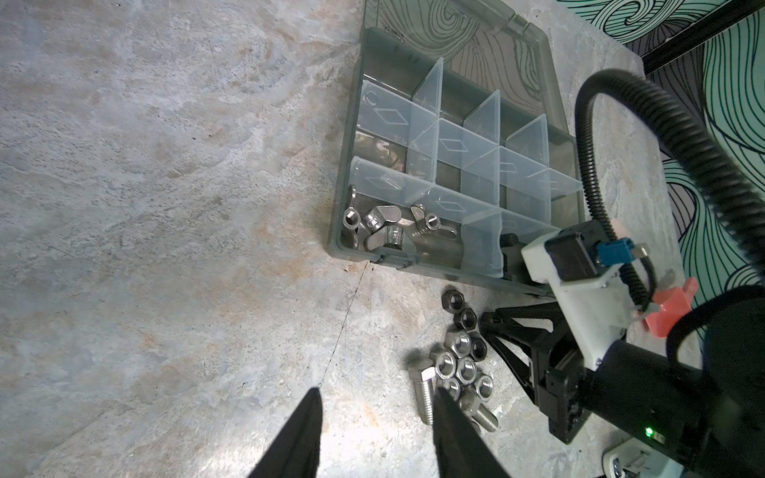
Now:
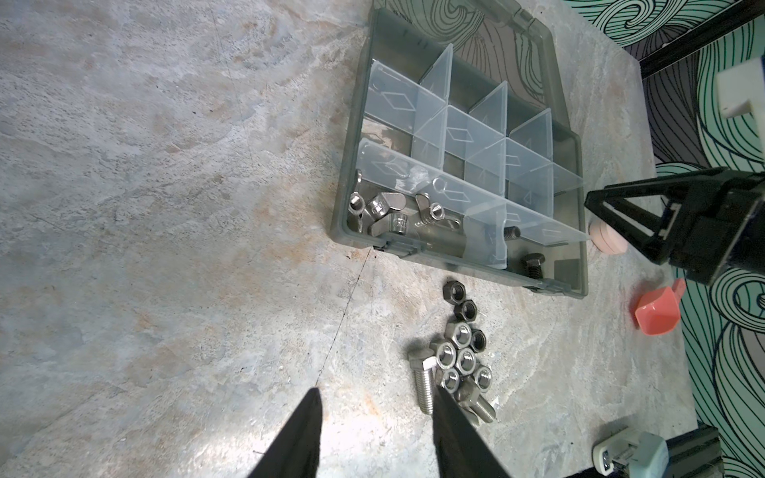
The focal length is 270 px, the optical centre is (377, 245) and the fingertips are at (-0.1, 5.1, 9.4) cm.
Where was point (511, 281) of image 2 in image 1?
[511, 288]
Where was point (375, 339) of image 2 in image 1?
[374, 351]
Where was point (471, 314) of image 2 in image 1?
[471, 323]
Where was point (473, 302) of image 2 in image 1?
[472, 310]
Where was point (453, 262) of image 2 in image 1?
[449, 273]
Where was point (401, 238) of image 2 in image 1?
[395, 251]
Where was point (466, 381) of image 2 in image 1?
[467, 390]
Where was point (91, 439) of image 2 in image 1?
[101, 456]
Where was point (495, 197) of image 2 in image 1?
[490, 206]
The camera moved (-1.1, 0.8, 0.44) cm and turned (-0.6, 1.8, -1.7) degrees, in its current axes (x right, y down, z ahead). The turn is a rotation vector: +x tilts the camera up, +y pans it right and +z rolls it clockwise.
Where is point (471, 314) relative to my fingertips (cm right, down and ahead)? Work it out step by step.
In image 1: (471, 323)
Lens distortion: small
With the camera's turn undone = (471, 323) rotated by (0.6, -1.8, 1.7) degrees = (459, 322)
Shift in x = 459 - 471 = -12 px
Pixels from centre = 459 - 377 = 82 px
Depth = (focal length * move right - pixels from centre * move ahead) / shift = (270 * (-1.1) - 82 * 0.44) / (-12) = (-297 - 36.08) / (-12) = -333.08 / (-12) = 27.8 cm
Right of the camera: about 9.8 cm
Down from the camera: about 6.7 cm
Offset = (right, down, depth) - fingertips = (9.8, 6.7, 27.8) - (-0.1, 5.1, 9.4) = (9.9, 1.6, 18.4) cm
If I closed now, would that point be between the fingertips? no
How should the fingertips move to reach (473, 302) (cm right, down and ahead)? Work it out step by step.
In image 1: (472, 310)
Lens distortion: small, but non-square pixels can throw off triangulation
Depth by eye: about 27.9 cm
Right of the camera: about 9.9 cm
Down from the camera: about 5.5 cm
Offset = (right, down, depth) - fingertips = (9.9, 5.5, 27.9) - (-0.1, 5.1, 9.4) = (10.0, 0.4, 18.5) cm
If I closed now, would that point be between the fingertips? no
